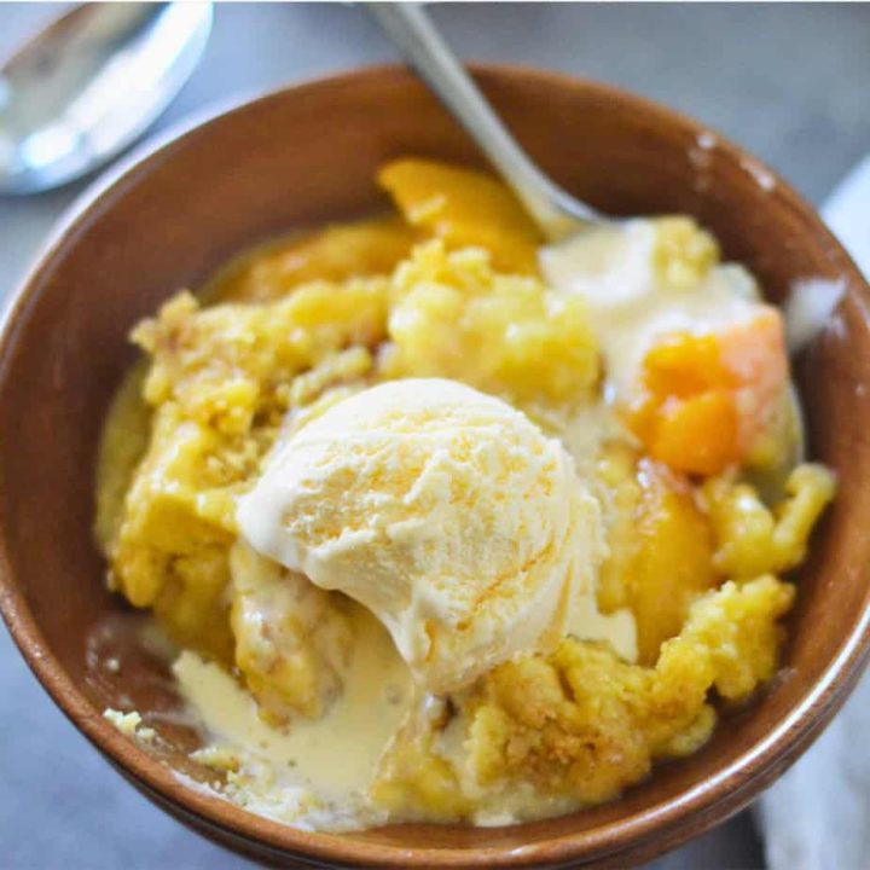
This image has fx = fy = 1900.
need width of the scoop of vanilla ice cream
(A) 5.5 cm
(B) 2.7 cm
(A) 5.5 cm
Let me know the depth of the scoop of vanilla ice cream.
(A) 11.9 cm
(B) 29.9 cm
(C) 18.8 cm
(B) 29.9 cm
